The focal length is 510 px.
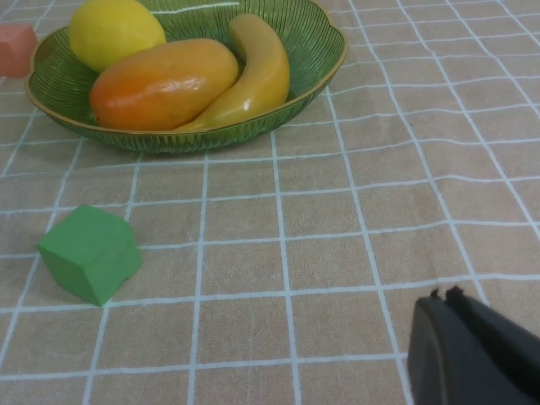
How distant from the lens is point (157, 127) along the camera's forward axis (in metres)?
0.343

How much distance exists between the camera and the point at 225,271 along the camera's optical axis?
0.279m

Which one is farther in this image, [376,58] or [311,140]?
[376,58]

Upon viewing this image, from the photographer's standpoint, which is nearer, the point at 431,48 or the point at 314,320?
the point at 314,320

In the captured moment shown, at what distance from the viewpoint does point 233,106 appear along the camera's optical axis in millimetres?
347

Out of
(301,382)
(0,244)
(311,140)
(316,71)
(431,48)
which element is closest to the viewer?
(301,382)

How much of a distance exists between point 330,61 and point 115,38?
0.168 m

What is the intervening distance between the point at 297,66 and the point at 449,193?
18.2 cm

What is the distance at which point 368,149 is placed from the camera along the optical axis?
35.2cm

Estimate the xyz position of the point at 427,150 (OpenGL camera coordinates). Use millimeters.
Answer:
(105, 35, -347)

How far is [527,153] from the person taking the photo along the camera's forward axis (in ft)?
1.114

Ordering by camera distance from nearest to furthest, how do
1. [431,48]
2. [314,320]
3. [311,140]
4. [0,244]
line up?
[314,320]
[0,244]
[311,140]
[431,48]

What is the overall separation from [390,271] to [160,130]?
0.584ft

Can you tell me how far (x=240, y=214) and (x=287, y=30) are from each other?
0.715 ft

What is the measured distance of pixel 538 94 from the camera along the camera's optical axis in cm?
38.9

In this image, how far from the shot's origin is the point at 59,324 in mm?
259

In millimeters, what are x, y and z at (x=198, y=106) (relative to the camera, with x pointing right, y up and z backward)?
(-49, 67, -352)

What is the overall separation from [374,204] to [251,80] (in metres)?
0.126

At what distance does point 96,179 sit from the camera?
34.4 centimetres

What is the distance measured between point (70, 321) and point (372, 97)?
0.270m

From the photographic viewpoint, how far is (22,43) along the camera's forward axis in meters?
0.450

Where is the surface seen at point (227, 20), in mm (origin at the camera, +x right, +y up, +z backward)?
(-39, 169, -476)

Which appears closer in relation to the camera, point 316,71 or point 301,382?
point 301,382
